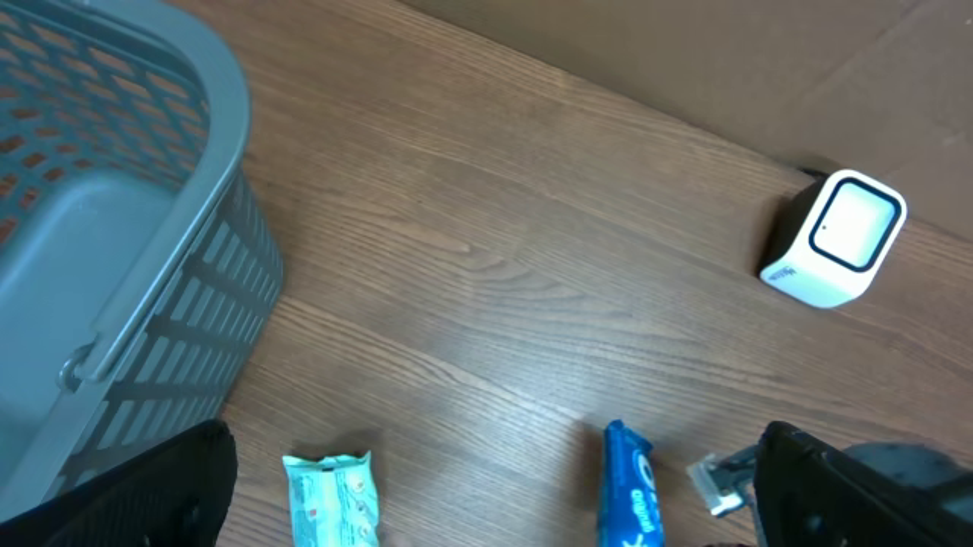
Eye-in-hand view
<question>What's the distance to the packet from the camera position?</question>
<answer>0.393 meters</answer>
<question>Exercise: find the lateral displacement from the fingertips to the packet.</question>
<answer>0.116 meters to the right</answer>
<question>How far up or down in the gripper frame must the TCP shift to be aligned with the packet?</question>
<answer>0.252 meters down</answer>
